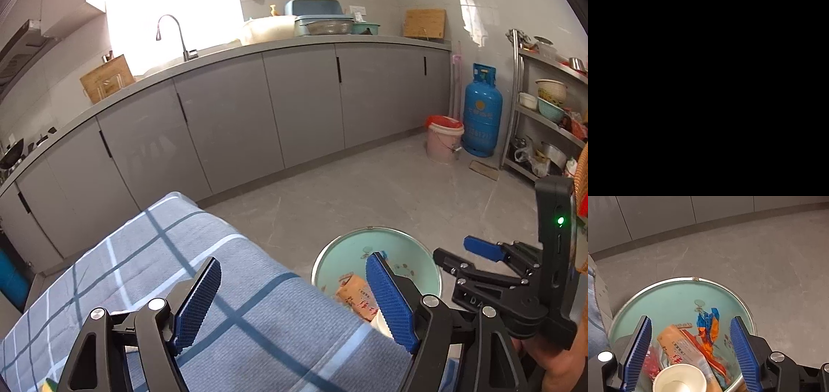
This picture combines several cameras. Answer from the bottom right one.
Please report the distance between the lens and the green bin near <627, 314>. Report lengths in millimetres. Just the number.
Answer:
294
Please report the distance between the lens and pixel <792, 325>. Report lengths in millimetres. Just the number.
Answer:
672
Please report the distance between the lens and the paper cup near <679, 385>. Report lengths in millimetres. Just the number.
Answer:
245
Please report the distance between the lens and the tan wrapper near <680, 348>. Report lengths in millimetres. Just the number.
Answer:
319
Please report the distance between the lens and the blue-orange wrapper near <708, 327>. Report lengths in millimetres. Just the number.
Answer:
331
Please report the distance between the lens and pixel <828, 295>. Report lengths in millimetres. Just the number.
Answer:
736
